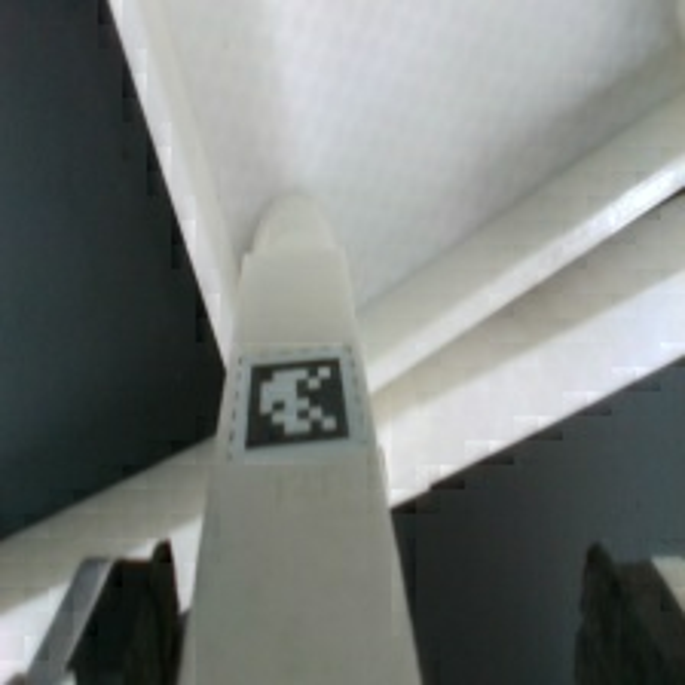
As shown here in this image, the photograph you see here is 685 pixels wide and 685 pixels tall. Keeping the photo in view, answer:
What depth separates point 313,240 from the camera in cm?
15.6

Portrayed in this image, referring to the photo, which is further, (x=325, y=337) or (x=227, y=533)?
(x=325, y=337)

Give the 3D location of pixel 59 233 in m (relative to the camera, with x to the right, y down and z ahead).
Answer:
(-0.101, -0.020, 0.170)

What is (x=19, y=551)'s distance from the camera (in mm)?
186

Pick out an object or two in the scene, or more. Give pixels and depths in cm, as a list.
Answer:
- panel (429,93): 17.1 cm

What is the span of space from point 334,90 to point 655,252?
0.119 m

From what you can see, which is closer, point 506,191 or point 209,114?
point 209,114

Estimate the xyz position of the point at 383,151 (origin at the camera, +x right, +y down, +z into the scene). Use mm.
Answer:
(13, -38, 175)

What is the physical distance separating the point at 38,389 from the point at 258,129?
0.102 m

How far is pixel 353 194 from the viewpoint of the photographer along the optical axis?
178 millimetres

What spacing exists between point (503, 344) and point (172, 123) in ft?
0.381

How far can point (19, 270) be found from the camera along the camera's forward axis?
0.562ft

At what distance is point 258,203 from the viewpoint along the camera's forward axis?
17.4 centimetres

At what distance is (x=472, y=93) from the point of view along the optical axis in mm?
173

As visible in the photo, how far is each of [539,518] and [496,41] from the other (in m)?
0.128

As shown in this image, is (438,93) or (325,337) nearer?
(325,337)

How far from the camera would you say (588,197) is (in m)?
0.181

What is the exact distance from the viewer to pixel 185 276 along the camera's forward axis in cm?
17.9
